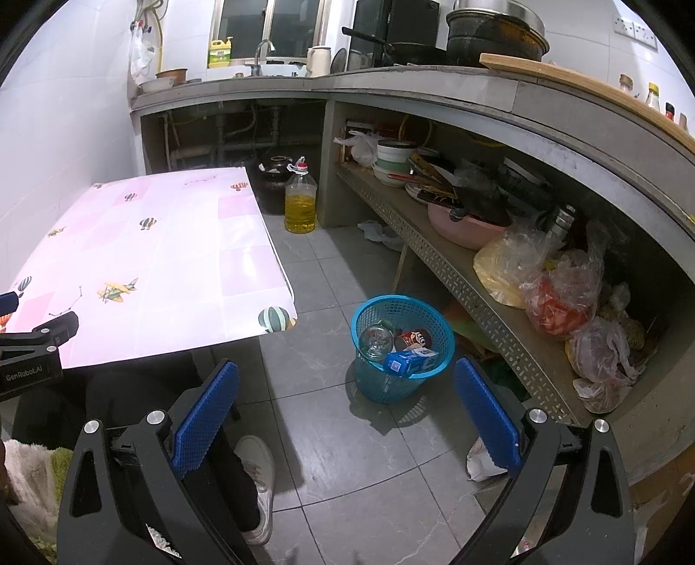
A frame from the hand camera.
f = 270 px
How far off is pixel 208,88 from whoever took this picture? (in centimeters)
86.6 cm

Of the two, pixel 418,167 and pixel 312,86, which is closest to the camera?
pixel 418,167

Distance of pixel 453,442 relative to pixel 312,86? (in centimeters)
154.5 cm

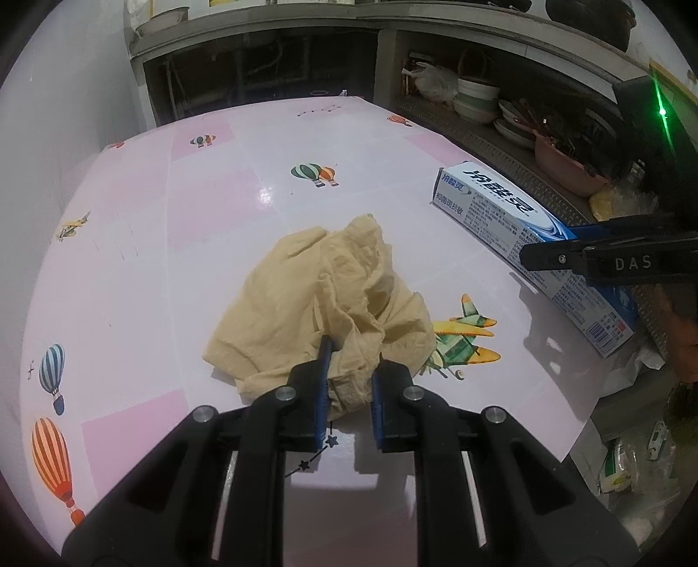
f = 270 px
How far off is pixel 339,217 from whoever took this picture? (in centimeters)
20.3 cm

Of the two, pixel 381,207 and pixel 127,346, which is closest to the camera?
pixel 127,346

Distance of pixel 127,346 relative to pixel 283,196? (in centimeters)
17.2 cm

